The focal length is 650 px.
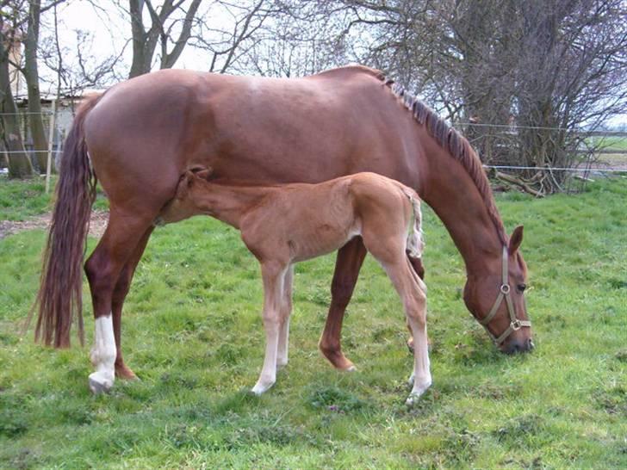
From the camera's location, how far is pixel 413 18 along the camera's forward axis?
517 inches

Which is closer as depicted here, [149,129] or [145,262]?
[149,129]

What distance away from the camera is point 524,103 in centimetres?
1250

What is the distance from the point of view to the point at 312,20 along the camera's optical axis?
1360cm

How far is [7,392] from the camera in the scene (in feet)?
13.8

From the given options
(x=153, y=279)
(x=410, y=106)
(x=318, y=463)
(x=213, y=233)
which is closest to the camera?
(x=318, y=463)

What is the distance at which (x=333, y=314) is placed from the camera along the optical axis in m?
4.82

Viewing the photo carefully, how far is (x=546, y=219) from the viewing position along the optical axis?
31.7 feet

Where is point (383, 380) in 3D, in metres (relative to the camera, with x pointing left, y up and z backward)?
(-0.47, -0.97, -4.30)

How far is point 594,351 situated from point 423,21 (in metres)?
9.94

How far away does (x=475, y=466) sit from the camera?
2.97 metres

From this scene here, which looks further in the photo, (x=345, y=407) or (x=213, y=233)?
(x=213, y=233)

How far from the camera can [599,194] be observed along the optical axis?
38.9ft

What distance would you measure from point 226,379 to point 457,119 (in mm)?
9937

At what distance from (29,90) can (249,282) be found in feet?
35.3

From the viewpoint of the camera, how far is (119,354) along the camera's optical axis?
15.1ft

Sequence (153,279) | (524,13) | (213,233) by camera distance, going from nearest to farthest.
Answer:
1. (153,279)
2. (213,233)
3. (524,13)

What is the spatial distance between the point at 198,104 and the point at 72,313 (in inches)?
64.8

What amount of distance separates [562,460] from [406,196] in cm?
177

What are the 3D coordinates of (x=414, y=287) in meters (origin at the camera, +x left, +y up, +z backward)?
(-0.63, -0.33, -4.04)

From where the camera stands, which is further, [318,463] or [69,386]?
[69,386]

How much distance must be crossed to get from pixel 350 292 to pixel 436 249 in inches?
141

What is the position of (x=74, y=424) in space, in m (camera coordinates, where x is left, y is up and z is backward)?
(1.38, -1.10, -3.73)
